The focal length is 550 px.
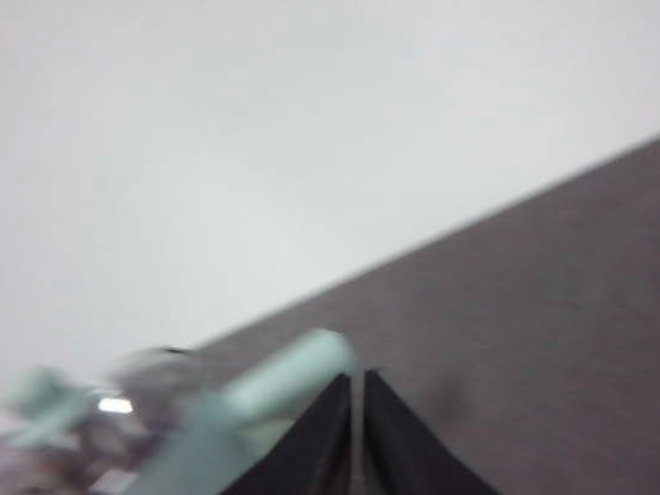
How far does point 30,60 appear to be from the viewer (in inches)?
29.57

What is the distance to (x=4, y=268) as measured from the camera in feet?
2.850

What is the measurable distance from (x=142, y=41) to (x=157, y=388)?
1.734 feet

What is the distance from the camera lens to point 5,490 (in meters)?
0.338

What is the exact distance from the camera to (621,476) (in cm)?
28.6

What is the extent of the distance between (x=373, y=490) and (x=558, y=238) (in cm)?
51.7

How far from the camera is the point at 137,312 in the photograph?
865 millimetres

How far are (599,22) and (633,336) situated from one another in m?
0.424

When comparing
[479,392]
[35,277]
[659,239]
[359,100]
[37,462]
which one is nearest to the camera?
[37,462]

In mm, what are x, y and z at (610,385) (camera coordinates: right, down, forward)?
(183, 90, 349)

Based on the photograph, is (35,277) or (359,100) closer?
(359,100)

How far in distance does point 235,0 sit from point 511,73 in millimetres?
350

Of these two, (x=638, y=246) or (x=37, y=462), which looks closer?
(x=37, y=462)

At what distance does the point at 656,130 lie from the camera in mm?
662

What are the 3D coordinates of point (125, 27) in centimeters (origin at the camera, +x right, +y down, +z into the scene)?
(-26.0, -28.1, 72.2)

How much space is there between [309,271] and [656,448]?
21.86 inches

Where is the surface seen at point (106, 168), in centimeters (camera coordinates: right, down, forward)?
(-31.4, -11.2, 79.1)

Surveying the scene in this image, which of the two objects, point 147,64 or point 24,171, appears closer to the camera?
point 147,64

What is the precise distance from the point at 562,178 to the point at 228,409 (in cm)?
55.3

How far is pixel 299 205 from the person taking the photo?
77.1 centimetres

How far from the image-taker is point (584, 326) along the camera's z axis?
41.5 cm

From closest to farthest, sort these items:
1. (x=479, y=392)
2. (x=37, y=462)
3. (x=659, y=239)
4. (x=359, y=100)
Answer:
(x=37, y=462) < (x=479, y=392) < (x=659, y=239) < (x=359, y=100)

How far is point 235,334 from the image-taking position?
2.666 ft
